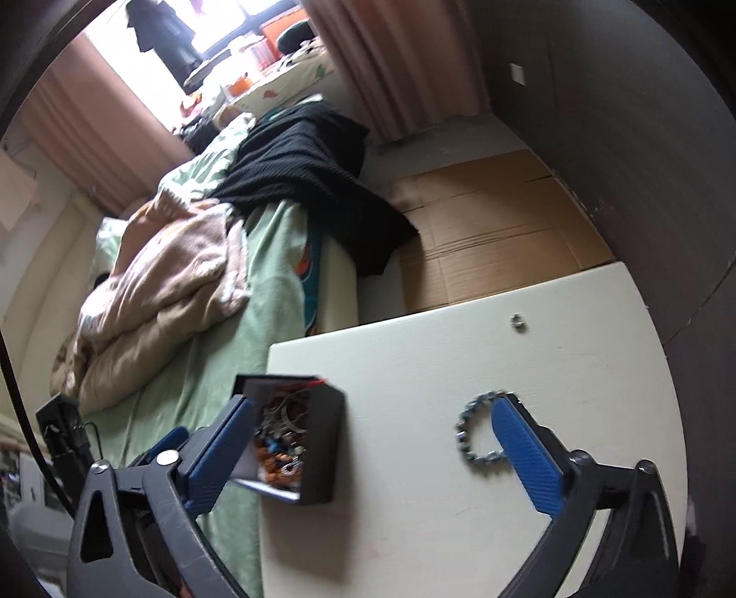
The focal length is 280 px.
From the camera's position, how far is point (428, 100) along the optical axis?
1087 mm

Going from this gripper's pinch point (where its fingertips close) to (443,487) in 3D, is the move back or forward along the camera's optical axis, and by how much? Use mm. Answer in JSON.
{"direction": "forward", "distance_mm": 74}

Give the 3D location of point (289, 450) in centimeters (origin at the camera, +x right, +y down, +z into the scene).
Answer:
(-8.0, 13.0, 24.4)

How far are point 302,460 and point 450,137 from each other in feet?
4.916

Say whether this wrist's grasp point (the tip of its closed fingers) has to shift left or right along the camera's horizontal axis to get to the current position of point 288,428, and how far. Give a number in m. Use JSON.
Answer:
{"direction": "left", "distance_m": 0.083}

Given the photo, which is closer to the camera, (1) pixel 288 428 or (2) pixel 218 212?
(1) pixel 288 428

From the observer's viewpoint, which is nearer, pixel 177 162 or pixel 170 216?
pixel 170 216

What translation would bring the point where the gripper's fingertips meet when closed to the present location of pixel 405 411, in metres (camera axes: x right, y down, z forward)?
(0.030, 0.052, 0.121)

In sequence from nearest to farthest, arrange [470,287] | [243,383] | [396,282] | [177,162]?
[243,383]
[470,287]
[396,282]
[177,162]

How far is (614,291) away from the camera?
0.679 feet

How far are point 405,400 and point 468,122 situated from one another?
1.565 metres

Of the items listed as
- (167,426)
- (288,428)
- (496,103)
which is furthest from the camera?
(496,103)

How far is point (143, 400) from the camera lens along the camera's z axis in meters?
0.427

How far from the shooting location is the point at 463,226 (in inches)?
35.27

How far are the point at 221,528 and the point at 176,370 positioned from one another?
29.1 centimetres

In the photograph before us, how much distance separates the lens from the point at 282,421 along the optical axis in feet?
0.853

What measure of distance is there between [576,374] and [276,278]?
0.431m

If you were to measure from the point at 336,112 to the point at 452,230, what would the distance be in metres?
0.641

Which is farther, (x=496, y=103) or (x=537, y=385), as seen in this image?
(x=496, y=103)

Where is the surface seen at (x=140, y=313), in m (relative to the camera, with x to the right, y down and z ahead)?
(-0.451, -0.005, 0.416)

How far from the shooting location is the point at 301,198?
0.576m

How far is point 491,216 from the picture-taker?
0.870 m

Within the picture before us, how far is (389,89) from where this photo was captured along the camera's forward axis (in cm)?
102.7

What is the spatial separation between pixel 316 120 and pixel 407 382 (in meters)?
0.947

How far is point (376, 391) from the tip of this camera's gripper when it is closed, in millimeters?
147

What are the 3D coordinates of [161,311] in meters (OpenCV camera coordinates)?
(-0.371, -0.009, 0.399)

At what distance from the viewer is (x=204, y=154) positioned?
2.882 feet
